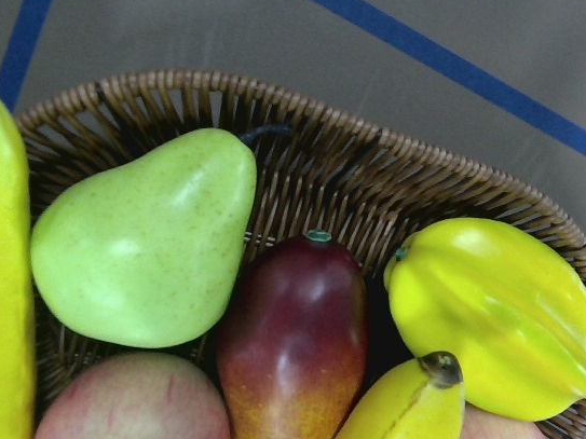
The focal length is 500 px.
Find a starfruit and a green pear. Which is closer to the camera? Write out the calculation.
Starfruit: at (479, 290), depth ≈ 19.1 cm
Green pear: at (136, 249), depth ≈ 16.5 cm
Comparison: 16.5 < 19.1
Closer: green pear
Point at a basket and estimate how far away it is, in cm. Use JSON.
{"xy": [367, 182], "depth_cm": 21.8}
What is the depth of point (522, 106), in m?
0.237
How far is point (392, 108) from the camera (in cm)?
23.1
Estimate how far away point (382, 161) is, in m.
0.201
